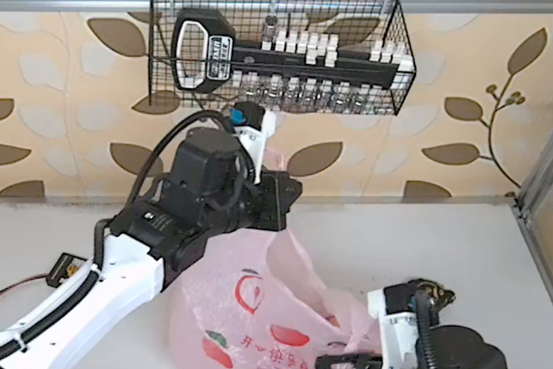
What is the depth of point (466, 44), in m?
0.998
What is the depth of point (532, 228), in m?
1.251
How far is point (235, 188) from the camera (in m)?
0.659
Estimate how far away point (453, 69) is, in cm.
104.6
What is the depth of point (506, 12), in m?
0.972
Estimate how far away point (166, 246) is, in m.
0.605
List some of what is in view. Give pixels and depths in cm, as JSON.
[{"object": "black tool set in basket", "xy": [278, 69], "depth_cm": 86.7}]
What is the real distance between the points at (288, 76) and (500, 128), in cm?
49.2
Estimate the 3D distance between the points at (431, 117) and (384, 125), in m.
0.079
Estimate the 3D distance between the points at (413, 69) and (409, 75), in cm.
0.9
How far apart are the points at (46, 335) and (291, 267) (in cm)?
42.1
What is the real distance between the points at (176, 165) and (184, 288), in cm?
26.3
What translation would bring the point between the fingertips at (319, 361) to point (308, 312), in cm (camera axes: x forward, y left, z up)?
5.4, 0.2, 5.3
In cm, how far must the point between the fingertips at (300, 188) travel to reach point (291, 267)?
11.0
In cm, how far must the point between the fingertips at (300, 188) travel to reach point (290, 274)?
11.9
